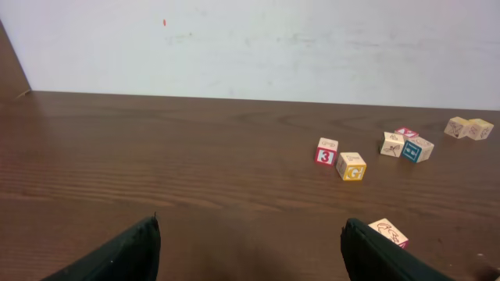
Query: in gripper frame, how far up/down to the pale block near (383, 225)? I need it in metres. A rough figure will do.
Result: down: 0.12 m
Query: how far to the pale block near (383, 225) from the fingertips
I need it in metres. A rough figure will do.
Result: approximately 0.23 m
